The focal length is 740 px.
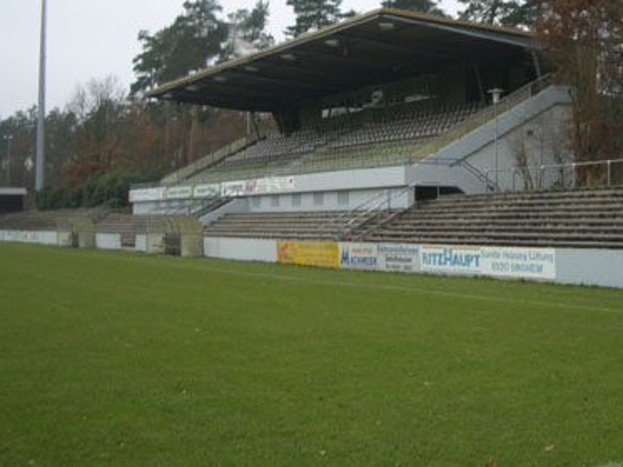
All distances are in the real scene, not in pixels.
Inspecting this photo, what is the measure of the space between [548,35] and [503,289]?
16.5m

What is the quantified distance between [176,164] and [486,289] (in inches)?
2584

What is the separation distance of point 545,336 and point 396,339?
2.28m

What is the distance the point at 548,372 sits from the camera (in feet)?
27.4

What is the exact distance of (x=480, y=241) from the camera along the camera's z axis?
2370cm

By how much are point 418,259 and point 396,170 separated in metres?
7.99

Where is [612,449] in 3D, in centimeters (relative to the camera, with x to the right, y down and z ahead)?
(226, 163, 551)

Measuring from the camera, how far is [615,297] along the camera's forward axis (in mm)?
16366

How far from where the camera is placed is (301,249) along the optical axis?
3047 cm

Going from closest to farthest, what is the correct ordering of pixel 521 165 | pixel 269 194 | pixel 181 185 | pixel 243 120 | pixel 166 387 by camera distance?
1. pixel 166 387
2. pixel 521 165
3. pixel 269 194
4. pixel 181 185
5. pixel 243 120

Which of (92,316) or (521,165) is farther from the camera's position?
(521,165)

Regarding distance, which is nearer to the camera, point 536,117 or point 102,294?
point 102,294

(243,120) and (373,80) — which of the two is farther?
(243,120)

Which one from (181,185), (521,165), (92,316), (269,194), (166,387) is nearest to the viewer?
(166,387)

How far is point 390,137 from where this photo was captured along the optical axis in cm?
3973

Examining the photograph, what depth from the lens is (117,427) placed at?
259 inches

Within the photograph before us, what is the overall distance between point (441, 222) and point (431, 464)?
2197 centimetres

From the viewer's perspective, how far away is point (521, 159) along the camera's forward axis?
1209 inches

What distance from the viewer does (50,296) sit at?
58.7ft

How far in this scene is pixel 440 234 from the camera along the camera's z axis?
84.6 ft

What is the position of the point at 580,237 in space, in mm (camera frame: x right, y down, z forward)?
(7585, 130, 20346)

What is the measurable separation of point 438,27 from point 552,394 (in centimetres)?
2730

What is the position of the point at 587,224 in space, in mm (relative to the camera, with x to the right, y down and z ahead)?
(8034, -255, 20986)
